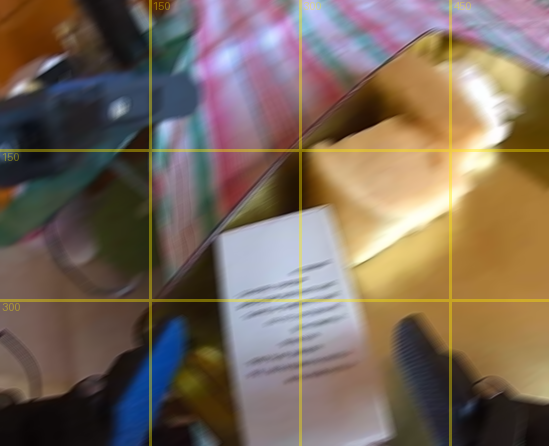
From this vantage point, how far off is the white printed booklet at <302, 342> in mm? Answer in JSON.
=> {"result_mm": 109}
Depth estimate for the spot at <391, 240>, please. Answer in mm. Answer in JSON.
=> {"result_mm": 159}
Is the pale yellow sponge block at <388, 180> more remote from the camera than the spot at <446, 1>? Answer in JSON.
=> {"result": false}
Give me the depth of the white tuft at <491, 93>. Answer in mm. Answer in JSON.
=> {"result_mm": 171}
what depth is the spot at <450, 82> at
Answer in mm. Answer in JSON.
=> {"result_mm": 153}
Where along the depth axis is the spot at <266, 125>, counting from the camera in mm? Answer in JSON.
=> {"result_mm": 248}
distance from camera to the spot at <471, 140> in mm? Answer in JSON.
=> {"result_mm": 150}
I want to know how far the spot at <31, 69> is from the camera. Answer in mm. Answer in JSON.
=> {"result_mm": 437}
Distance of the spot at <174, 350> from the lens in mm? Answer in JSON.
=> {"result_mm": 103}
